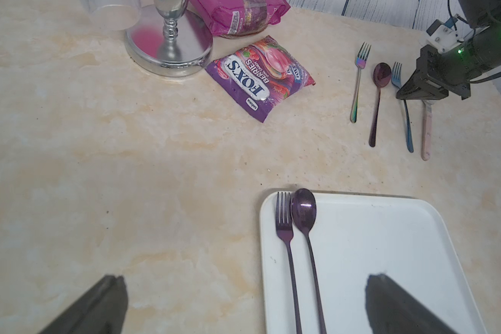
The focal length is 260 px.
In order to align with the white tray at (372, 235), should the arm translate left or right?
right
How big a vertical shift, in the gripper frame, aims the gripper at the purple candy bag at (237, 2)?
up 0.076 m
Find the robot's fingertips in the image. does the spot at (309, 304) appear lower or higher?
lower
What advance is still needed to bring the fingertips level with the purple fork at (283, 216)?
roughly 0.188 m
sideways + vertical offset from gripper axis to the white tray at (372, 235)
right 0.195 m; down 0.198 m
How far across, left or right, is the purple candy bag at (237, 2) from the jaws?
right 0.006 m
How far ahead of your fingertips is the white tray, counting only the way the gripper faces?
roughly 0.199 m
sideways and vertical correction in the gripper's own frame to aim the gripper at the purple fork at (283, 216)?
right 0.064 m; down 0.154 m
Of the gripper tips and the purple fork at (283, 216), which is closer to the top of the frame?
the purple fork at (283, 216)
